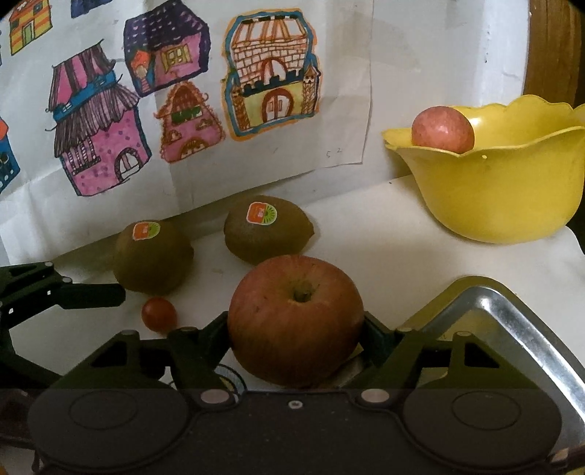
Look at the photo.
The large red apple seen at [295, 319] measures six centimetres across.
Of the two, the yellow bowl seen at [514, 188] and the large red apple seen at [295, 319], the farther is the yellow bowl.
